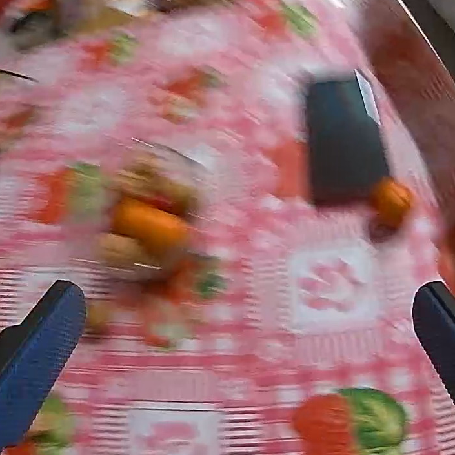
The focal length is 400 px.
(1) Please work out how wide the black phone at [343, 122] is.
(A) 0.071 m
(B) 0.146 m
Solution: A
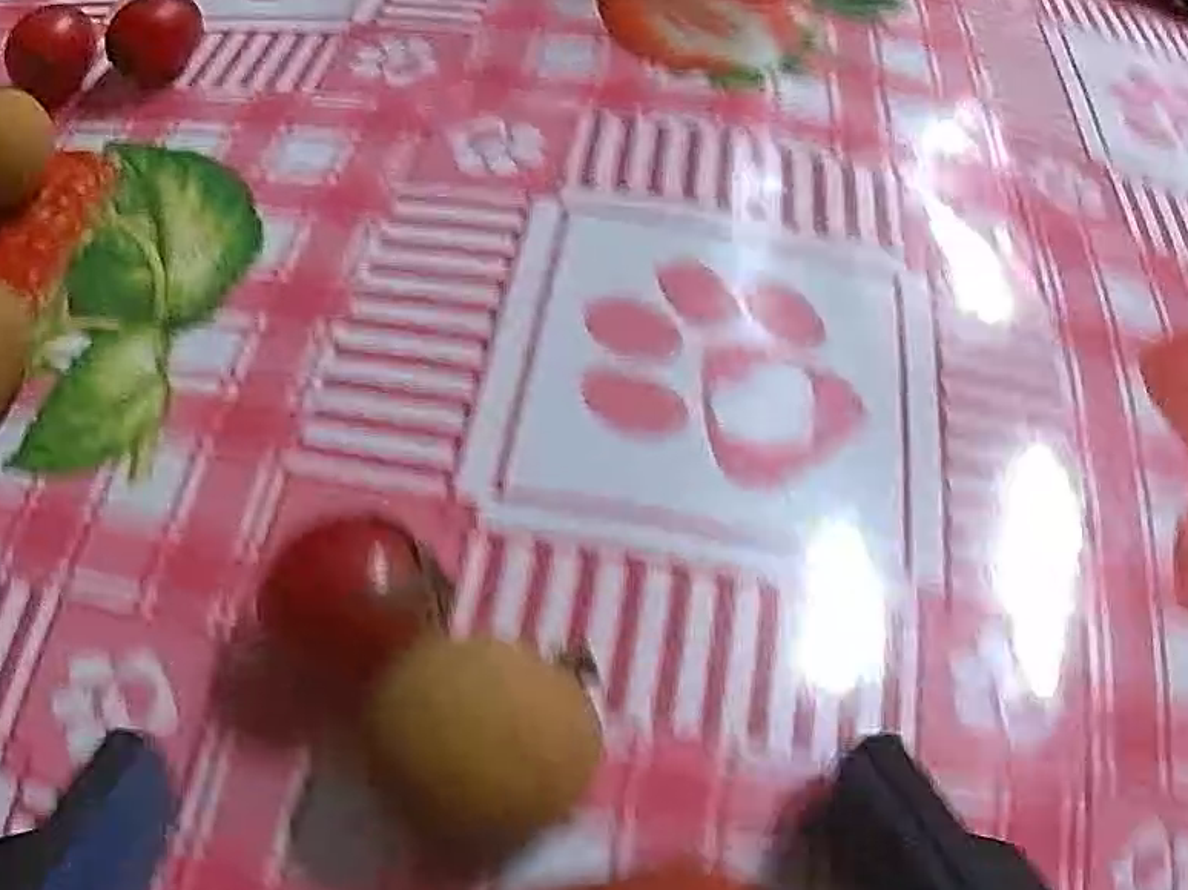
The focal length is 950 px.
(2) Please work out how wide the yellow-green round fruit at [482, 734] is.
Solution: 0.026 m
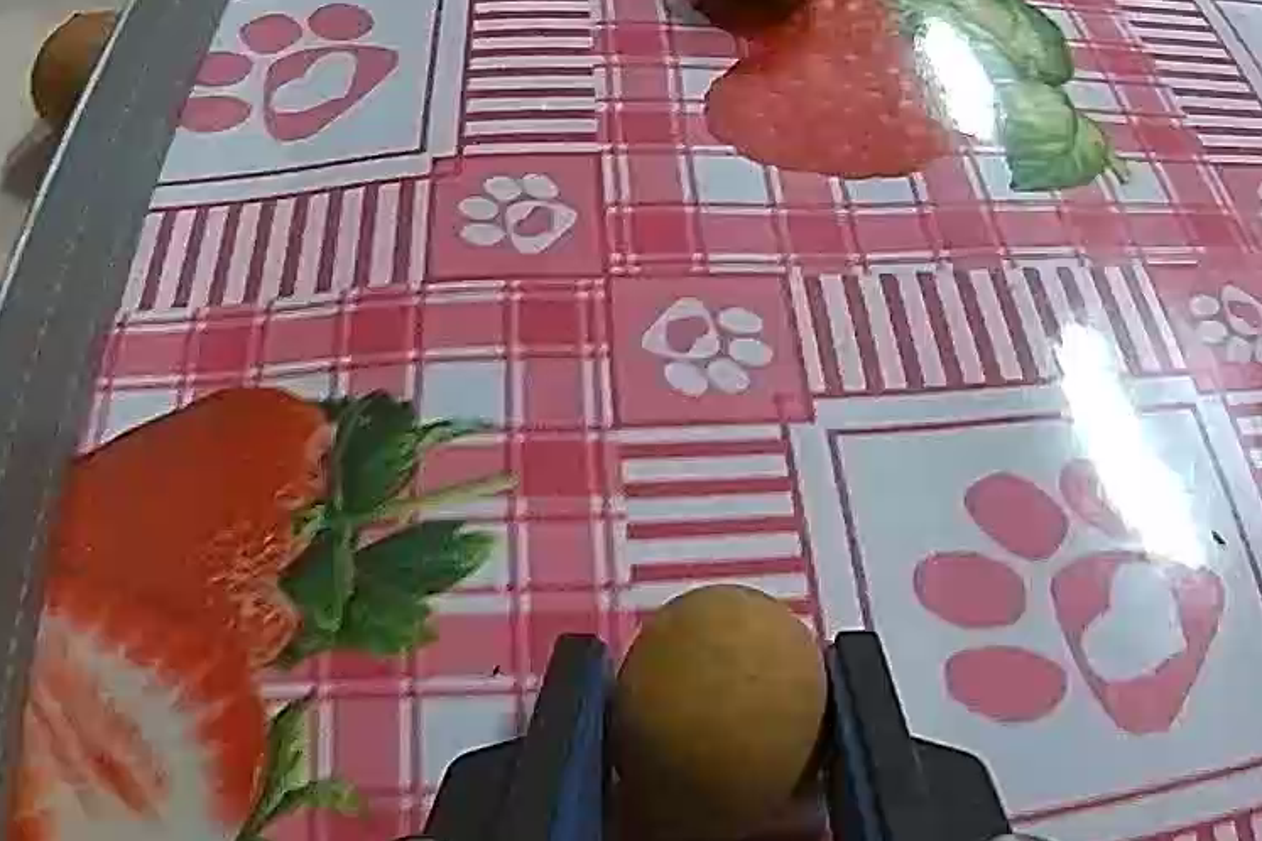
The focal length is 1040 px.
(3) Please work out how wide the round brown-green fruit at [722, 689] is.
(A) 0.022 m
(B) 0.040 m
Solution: A
